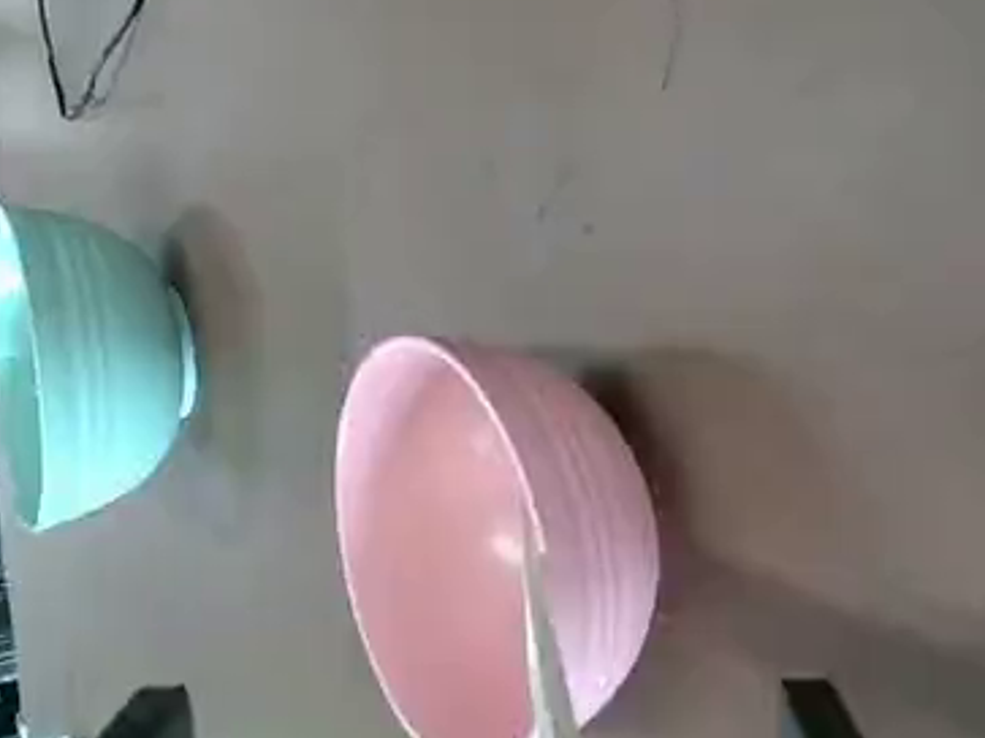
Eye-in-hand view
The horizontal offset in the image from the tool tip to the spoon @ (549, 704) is 0.3 inches to the right.
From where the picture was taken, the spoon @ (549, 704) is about 7.5 inches away.
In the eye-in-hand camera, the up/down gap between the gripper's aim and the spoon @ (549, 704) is 0.7 inches down.
